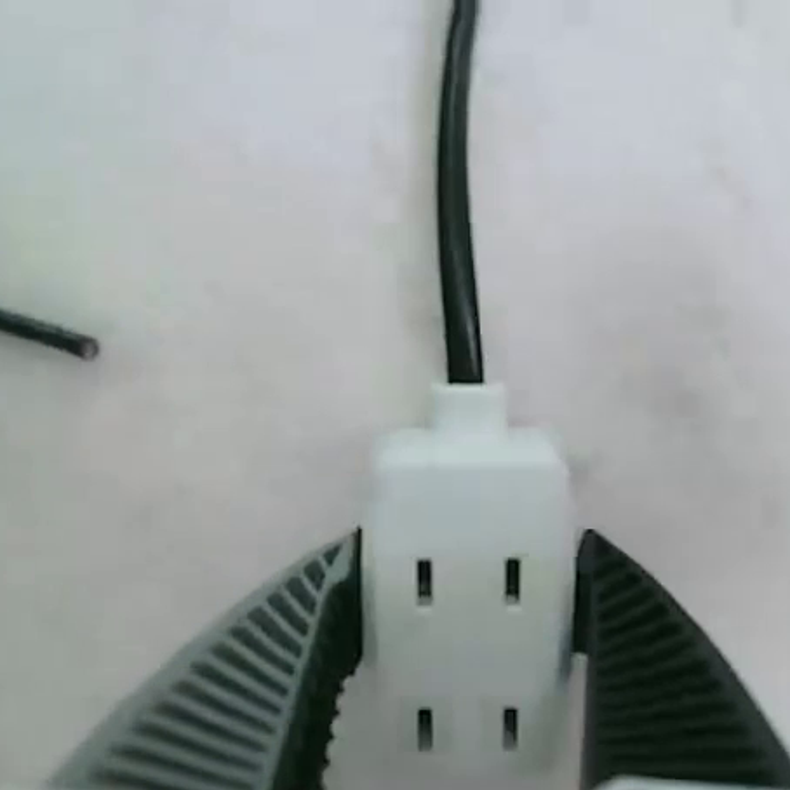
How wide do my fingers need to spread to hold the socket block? 0.028 m
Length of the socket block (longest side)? 0.052 m
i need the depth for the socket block 0.107 m
